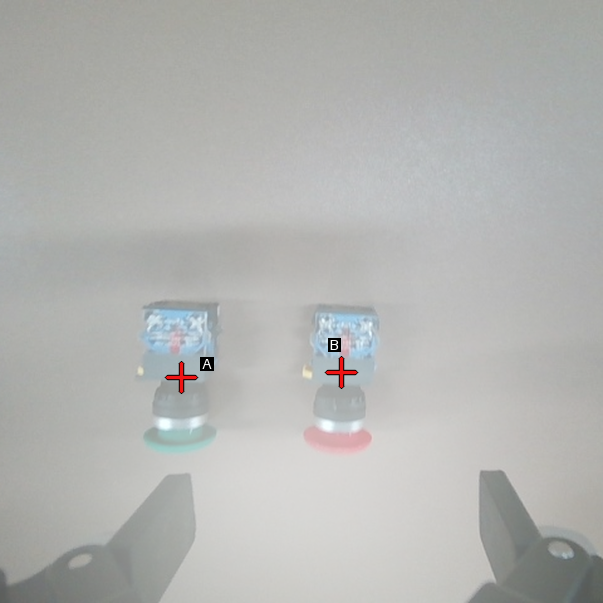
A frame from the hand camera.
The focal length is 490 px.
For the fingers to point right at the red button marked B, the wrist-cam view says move up.
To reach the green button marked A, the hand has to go left.
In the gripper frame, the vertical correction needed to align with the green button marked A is 1.1 cm up.
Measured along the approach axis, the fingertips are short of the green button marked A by 9.1 cm.
